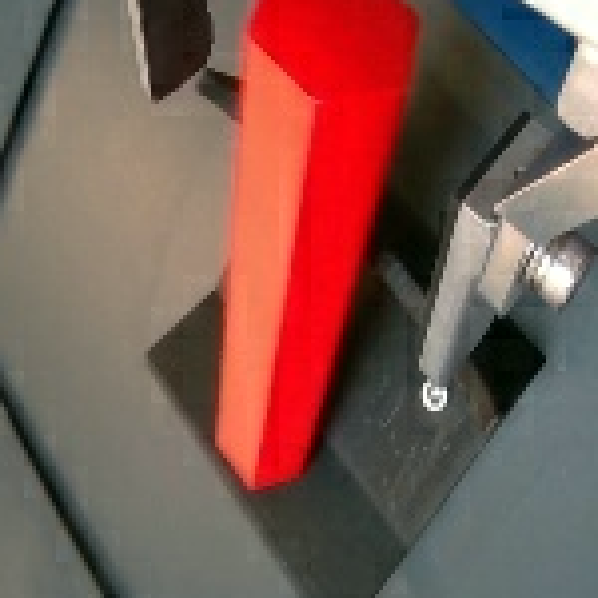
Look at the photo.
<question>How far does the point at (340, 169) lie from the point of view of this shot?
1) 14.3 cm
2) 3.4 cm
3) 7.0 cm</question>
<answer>1</answer>
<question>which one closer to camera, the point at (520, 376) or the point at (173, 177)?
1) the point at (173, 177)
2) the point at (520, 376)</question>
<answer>2</answer>
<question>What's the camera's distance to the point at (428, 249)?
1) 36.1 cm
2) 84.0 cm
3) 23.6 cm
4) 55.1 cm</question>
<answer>3</answer>
